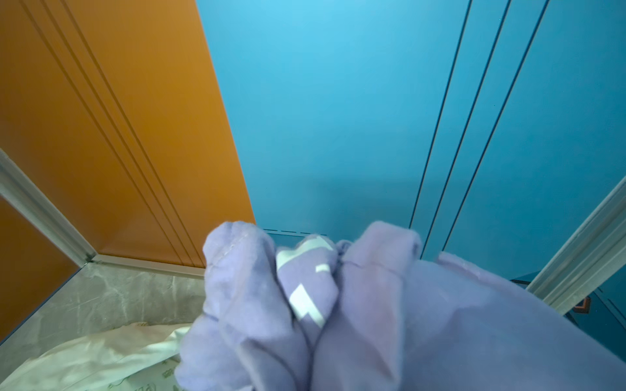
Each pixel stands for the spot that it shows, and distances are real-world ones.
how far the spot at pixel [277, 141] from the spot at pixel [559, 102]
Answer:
373 mm
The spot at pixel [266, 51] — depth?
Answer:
297 mm
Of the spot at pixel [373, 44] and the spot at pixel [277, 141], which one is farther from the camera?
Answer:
the spot at pixel [277, 141]
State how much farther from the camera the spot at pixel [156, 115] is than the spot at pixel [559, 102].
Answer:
117 mm
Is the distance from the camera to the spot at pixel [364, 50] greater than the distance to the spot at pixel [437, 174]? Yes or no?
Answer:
no
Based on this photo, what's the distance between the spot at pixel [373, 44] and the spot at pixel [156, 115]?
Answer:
367 mm
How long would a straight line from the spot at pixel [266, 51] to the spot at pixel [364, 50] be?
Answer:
129 mm
